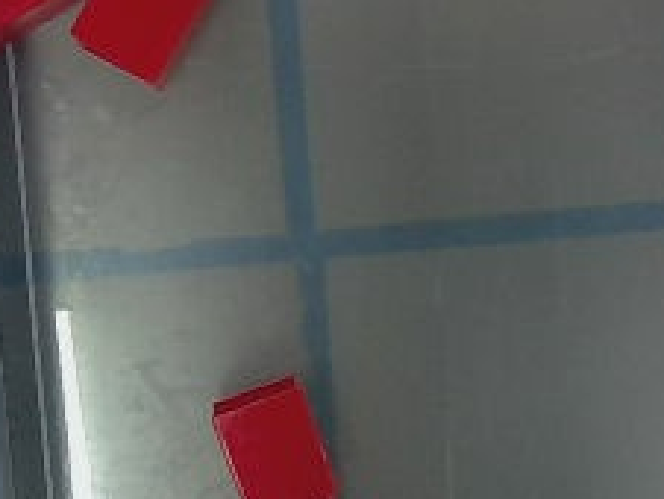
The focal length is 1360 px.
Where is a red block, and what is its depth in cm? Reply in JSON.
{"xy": [274, 453], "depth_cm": 43.7}
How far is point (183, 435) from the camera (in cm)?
47.0
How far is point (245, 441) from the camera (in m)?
0.437
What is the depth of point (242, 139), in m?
0.460
